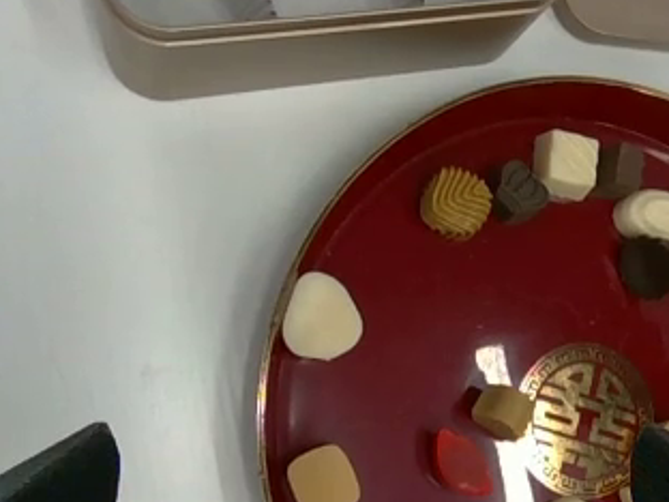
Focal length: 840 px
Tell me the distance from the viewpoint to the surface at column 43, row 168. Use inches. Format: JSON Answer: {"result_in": 13.5}
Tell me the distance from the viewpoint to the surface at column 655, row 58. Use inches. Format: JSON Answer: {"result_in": 16.3}
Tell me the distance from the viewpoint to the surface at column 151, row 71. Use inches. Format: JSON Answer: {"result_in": 13.2}
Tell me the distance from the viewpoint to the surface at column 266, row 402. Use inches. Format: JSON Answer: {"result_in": 12.6}
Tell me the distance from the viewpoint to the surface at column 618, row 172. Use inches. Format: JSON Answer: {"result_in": 14.6}
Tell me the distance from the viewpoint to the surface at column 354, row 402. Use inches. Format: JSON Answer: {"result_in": 13.6}
